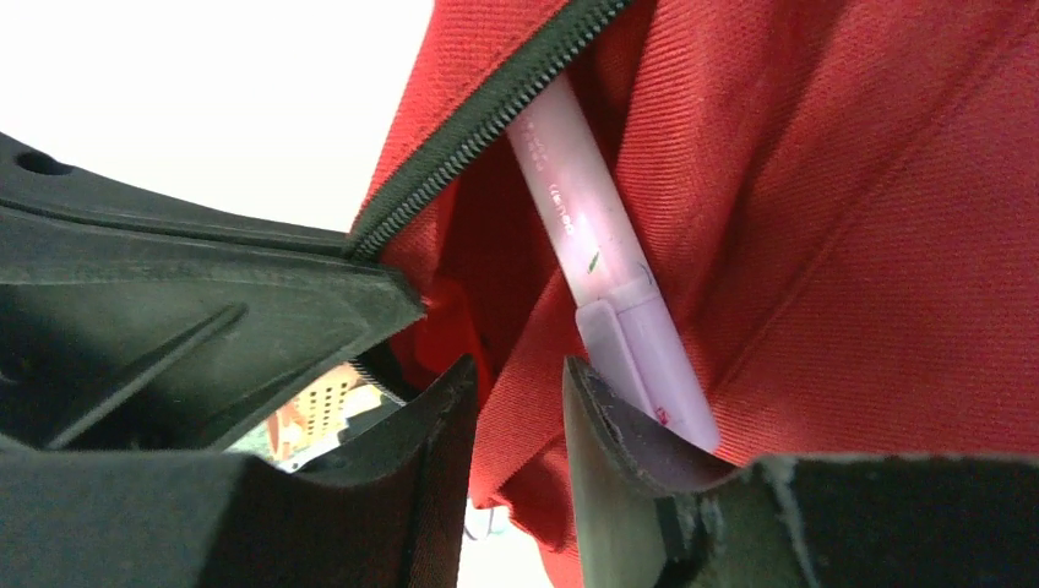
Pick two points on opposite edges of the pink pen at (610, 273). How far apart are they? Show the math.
Physical size ≈ 1.8 cm
Edge pixels: (571, 290), (645, 259)
Size in pixels = sqrt((645 - 571)^2 + (290 - 259)^2) = 80 px
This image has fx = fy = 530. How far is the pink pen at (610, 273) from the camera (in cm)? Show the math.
Distance from the camera = focal length * physical size / size in pixels = 530 * 1.8 / 80 = 11.9 cm
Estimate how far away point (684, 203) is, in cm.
11.5
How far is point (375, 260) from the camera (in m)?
0.114
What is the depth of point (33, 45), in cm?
35.9
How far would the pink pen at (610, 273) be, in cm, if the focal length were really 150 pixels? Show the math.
Distance from the camera = focal length * physical size / size in pixels = 150 * 1.8 / 80 = 3.4 cm
